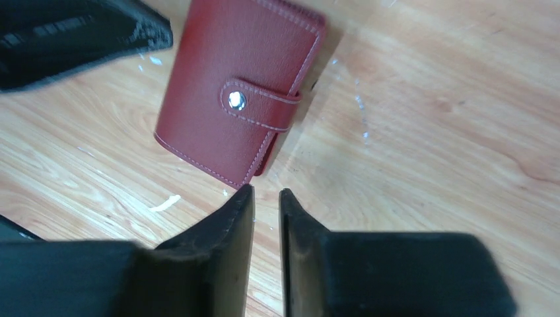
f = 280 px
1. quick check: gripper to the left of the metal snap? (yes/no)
No
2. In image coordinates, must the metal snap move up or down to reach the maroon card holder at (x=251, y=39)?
Up
